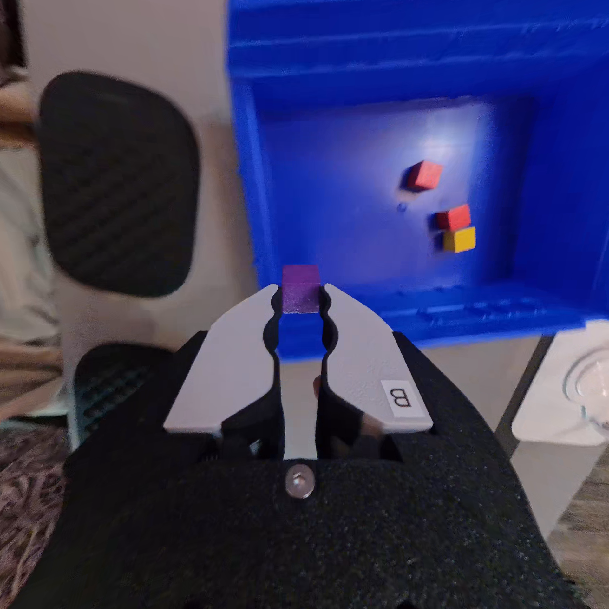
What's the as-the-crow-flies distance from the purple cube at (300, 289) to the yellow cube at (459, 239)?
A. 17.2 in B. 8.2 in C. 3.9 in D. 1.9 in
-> B. 8.2 in
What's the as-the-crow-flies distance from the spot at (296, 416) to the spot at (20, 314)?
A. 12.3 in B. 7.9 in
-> A. 12.3 in
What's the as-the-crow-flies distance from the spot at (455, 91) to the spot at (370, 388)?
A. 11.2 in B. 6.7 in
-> A. 11.2 in
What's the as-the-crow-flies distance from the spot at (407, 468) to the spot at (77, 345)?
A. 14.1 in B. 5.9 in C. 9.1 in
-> A. 14.1 in
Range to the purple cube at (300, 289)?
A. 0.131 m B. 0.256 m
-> A. 0.131 m
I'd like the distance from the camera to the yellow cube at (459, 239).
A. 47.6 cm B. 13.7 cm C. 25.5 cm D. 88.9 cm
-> C. 25.5 cm
